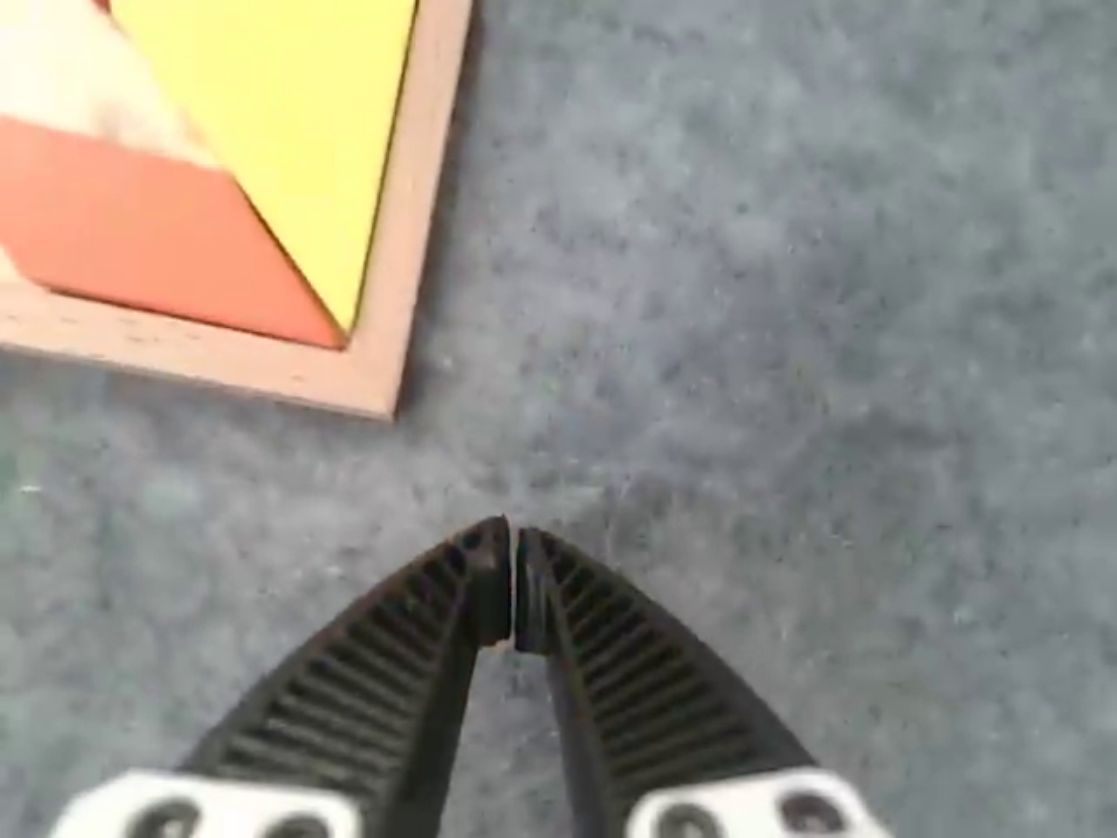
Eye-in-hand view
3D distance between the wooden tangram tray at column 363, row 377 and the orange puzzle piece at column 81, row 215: 5.2 cm.
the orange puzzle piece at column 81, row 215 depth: 12.9 cm.
